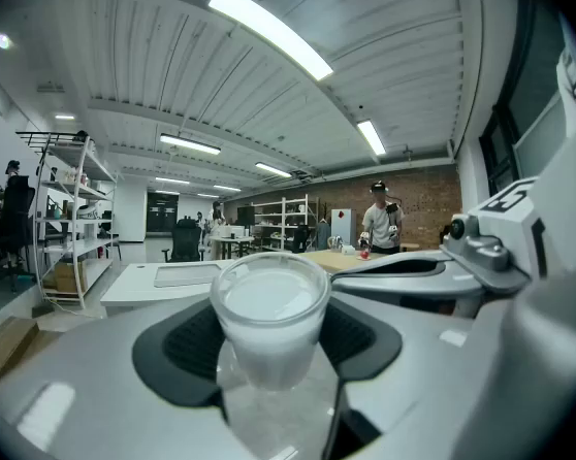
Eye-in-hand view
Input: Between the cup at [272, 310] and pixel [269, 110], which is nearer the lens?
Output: the cup at [272, 310]
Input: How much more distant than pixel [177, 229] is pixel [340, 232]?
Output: 1.23 meters
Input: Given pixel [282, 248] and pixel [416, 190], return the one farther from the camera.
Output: pixel [282, 248]
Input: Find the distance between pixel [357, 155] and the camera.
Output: 2.58 meters
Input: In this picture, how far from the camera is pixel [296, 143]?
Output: 2.31 meters
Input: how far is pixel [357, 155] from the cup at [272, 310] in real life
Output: 3.15 meters
